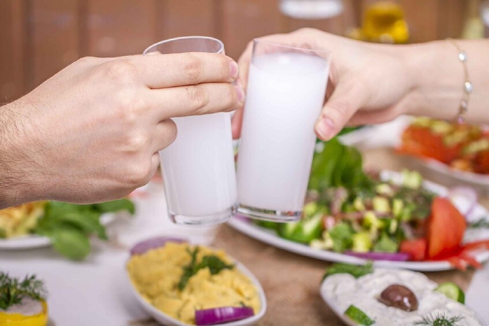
1. Could a parallel gripper set to 9.3 centimeters close around the tall glass @ (198, 154)?
Yes
2. The red tomato wedge @ (444, 228) and the white ceramic plate @ (175, 322): which one is nearer to the camera?
The white ceramic plate
3. Measure the width of the red tomato wedge @ (444, 228) from the image. Give it in centimeters.
3.3 centimeters
4. How much distance separates the camera from the tall glass @ (198, 154) (centimeters)?
65.8 centimeters
